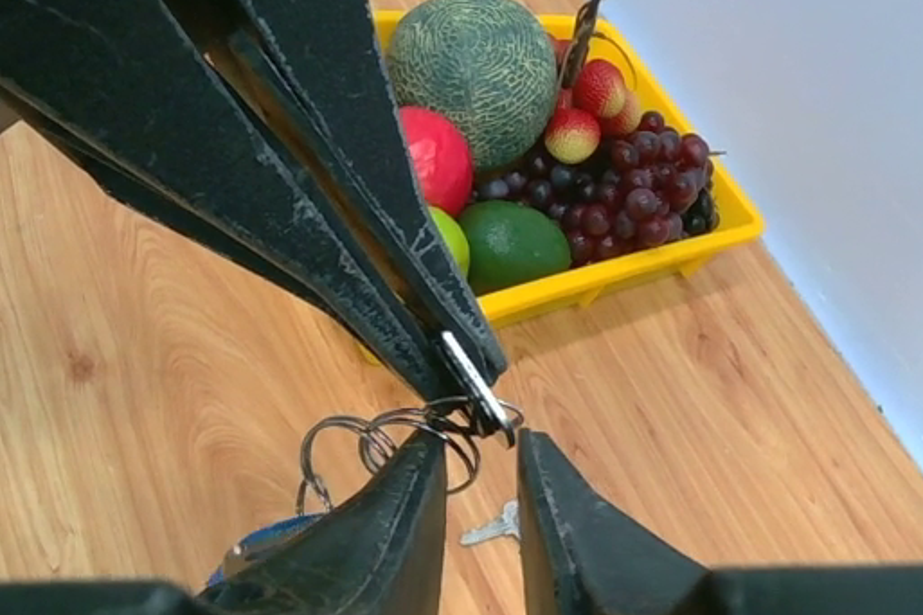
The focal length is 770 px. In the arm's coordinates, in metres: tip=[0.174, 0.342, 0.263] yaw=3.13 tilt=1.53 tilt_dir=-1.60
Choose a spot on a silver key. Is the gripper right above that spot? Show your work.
Silver key: pixel (488, 529)
Going straight down, the gripper lands at: (458, 446)
Gap right in the image ≈ 0.125 m
Gap up in the image ≈ 0.106 m (as if seen from straight overhead; perspective puts the point's pixel below the landing spot)
Image right, in the arm's axes = (cos(yaw), sin(yaw)) = (cos(3.13), sin(3.13)) = (-1.000, 0.012)
Image up, in the arm's axes = (-sin(yaw), cos(yaw)) = (-0.012, -1.000)
Move = gap right * image right + gap up * image up = 0.125 * (-1.000, 0.012) + 0.106 * (-0.012, -1.000) = (-0.126, -0.104) m
New position = tip + move = (0.174, 0.342) + (-0.126, -0.104) = (0.048, 0.238) m
Distance to move = sqrt((-0.126)^2 + (-0.104)^2) = 0.163 m
Lined up (within 0.02 m)? 0.163 >= 0.02, so no
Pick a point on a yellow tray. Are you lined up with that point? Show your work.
Yellow tray: pixel (567, 290)
Going straight down, the gripper lands at: (458, 446)
Gap right in the image ≈ 0.148 m
Gap up in the image ≈ 0.245 m
Image right, in the arm's axes = (cos(yaw), sin(yaw)) = (cos(3.13), sin(3.13)) = (-1.000, 0.012)
Image up, in the arm's axes = (-sin(yaw), cos(yaw)) = (-0.012, -1.000)
Move = gap right * image right + gap up * image up = 0.148 * (-1.000, 0.012) + 0.245 * (-0.012, -1.000) = (-0.151, -0.243) m
New position = tip + move = (0.174, 0.342) + (-0.151, -0.243) = (0.023, 0.099) m
Distance to move = sqrt((-0.151)^2 + (-0.243)^2) = 0.286 m
Lined up (within 0.02 m)? 0.286 >= 0.02, so no
